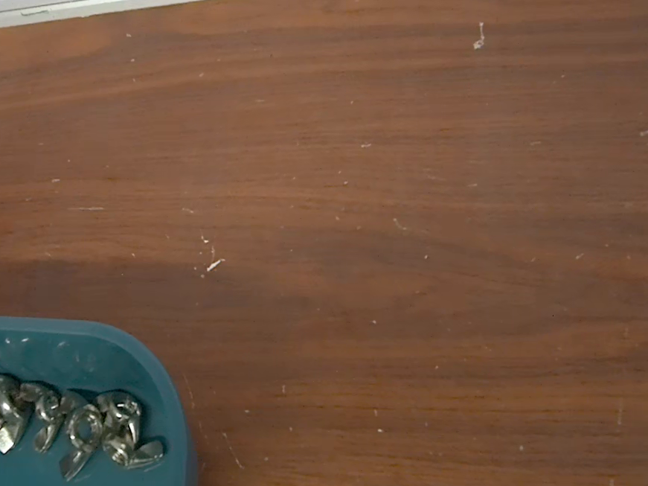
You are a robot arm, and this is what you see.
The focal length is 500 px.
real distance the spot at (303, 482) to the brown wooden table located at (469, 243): 0.139 meters.
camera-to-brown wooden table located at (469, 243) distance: 0.278 meters.
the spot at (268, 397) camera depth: 0.235 meters.
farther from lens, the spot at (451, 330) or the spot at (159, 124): The spot at (159, 124).
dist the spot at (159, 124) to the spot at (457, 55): 0.186 meters.
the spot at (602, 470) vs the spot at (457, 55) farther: The spot at (457, 55).
